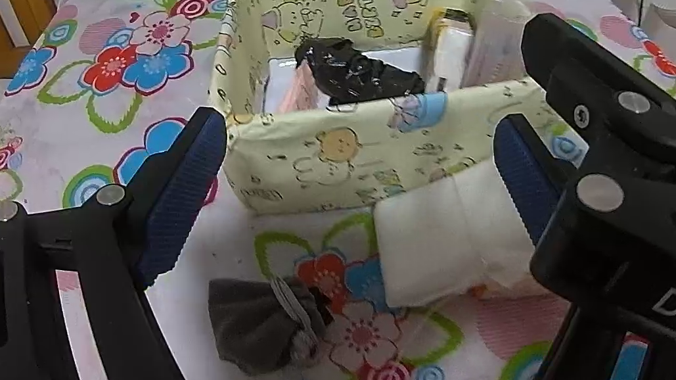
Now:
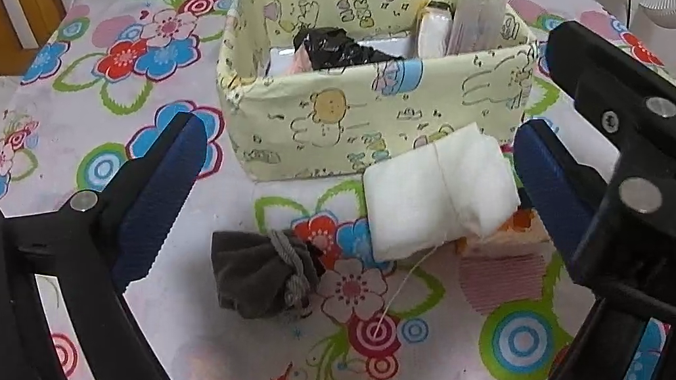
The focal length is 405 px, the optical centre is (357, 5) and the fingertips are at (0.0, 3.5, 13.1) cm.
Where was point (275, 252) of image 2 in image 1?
[278, 305]
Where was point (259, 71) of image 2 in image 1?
[257, 90]
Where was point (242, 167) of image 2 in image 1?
[240, 201]
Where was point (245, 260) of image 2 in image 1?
[246, 314]
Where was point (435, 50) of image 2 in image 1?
[453, 67]
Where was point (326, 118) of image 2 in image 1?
[335, 156]
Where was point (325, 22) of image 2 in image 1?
[330, 32]
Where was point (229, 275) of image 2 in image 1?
[229, 331]
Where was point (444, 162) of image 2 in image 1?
[464, 197]
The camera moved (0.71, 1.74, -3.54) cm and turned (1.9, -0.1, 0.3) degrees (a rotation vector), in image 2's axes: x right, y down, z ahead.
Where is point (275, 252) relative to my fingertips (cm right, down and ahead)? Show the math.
In image 1: (278, 305)
Lens distortion: too large to triangulate
Depth by eye ≈ 18.1 cm
Right of the camera ≈ -4.3 cm
Down from the camera ≈ 13.0 cm
From the fingertips = (right, down, depth) − fingertips = (-4.3, 13.0, 18.1) − (0.0, 3.5, 13.1) = (-4.3, 9.5, 5.0) cm
Between the fingers? no
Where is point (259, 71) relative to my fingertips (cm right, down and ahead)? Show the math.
In image 1: (257, 90)
Lens distortion: small
Without the rotation = (257, 90) rotated by (-1.9, 0.1, -0.3) degrees = (257, 105)
Shift in y = 105 − 71 = 34 px
Pixels from centre = 105 − 5 = 100 px
Depth = (focal length × move down − pixels from centre × move ahead) / shift = (405 × 1.74 − 100 × (-3.54)) / 34 = (704.7 − (-354)) / 34 = 1058.7 / 34 = 31.1 cm
Right of the camera ≈ -7.8 cm
Down from the camera ≈ 5.3 cm
From the fingertips = (right, down, depth) − fingertips = (-7.8, 5.3, 31.1) − (0.0, 3.5, 13.1) = (-7.8, 1.8, 18.0) cm
Between the fingers? no
